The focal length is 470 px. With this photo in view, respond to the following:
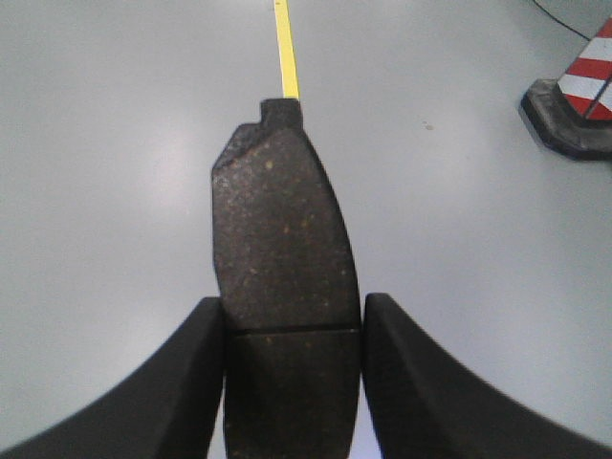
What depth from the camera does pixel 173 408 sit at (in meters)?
0.070

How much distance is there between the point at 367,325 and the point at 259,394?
30mm

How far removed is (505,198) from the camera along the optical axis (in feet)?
4.562

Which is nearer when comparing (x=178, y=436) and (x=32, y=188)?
(x=178, y=436)

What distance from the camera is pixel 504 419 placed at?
6.8cm

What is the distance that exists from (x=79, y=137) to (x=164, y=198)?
1.241ft

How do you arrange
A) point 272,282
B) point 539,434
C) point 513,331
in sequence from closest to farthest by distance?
point 539,434, point 272,282, point 513,331

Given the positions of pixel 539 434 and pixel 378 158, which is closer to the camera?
pixel 539 434

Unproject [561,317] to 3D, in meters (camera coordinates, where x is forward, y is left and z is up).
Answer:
(1.204, -0.678, -0.278)

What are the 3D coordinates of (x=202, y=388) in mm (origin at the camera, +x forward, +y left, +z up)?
(88, 17, -34)

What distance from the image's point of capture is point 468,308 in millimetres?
1217

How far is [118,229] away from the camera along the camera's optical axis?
4.251 ft

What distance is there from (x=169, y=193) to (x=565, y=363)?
1.125 m

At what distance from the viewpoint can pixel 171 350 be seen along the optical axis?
0.089 metres

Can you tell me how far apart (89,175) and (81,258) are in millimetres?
283

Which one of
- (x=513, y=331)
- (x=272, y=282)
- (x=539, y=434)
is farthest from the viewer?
(x=513, y=331)

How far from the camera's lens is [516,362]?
115.2cm

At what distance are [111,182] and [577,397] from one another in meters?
1.380

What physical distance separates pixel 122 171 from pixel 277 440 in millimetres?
1412

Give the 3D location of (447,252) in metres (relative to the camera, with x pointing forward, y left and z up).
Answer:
(1.286, -0.415, -0.121)

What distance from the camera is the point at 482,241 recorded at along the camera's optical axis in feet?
4.314

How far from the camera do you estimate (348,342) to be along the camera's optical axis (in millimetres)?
113

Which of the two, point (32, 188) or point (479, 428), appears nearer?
point (479, 428)
